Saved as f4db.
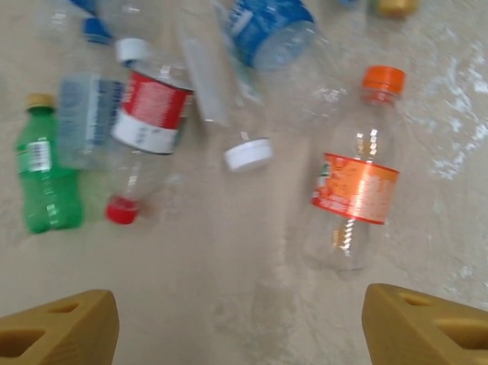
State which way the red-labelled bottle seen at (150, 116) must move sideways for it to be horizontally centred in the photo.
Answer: Right.
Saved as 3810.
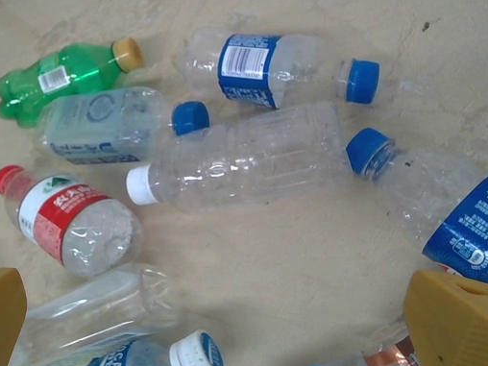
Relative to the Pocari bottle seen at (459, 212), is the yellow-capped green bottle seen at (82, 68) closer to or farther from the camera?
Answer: Farther.
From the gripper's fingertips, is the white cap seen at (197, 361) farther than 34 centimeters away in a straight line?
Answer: No.
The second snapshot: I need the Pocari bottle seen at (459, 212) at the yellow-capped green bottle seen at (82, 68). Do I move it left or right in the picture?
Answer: Left.
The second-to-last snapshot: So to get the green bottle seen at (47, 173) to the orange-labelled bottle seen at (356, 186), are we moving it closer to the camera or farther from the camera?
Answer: Closer.
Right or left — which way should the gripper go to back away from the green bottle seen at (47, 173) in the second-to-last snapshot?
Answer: Right.
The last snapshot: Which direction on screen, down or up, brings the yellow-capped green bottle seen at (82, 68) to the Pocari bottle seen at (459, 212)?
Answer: Down.
